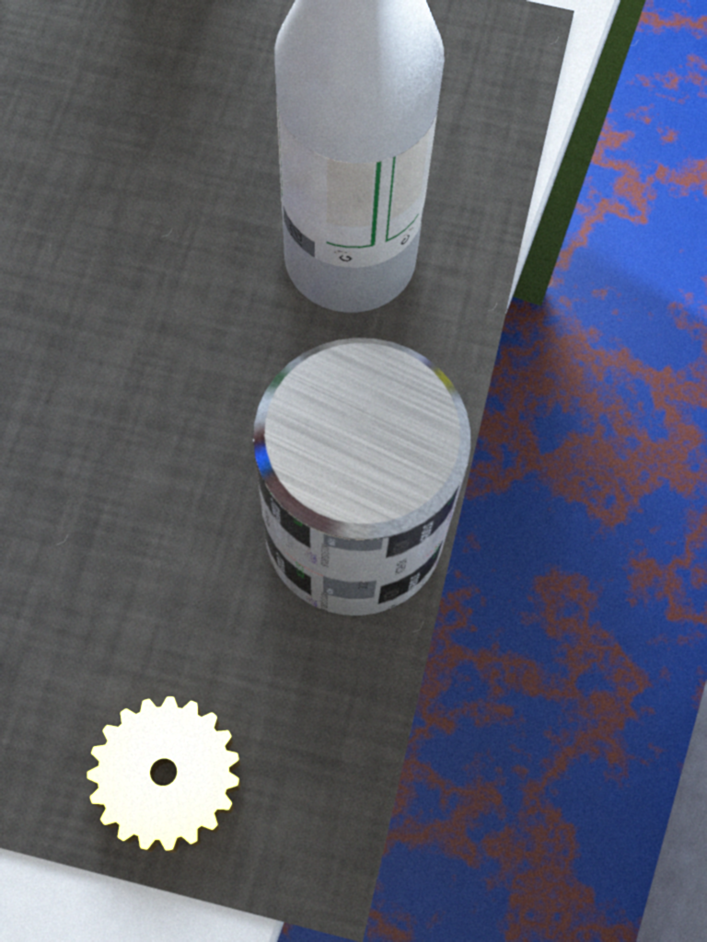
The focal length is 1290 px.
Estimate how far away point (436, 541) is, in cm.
47.2
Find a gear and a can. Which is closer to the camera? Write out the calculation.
Gear: pixel (140, 763), depth ≈ 48.6 cm
Can: pixel (359, 472), depth ≈ 42.8 cm
Depths: 42.8 < 48.6
Closer: can
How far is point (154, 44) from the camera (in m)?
0.62
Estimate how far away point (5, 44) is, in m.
0.62
